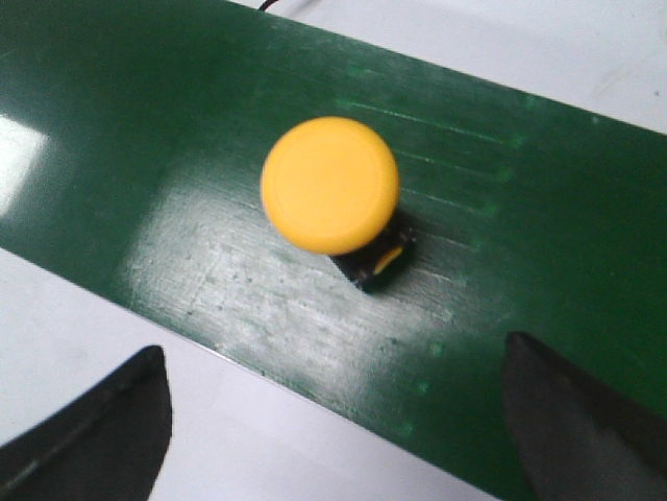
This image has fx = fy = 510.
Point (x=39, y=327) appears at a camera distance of 11.7 inches.
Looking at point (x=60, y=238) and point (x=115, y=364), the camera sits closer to point (x=60, y=238).
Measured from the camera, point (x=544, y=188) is 7.9 inches away.
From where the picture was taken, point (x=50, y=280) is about 12.0 inches away.
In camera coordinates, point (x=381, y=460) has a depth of 10.0 inches.
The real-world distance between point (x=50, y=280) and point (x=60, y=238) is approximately 3.6 inches.
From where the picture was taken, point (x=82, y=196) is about 9.1 inches away.
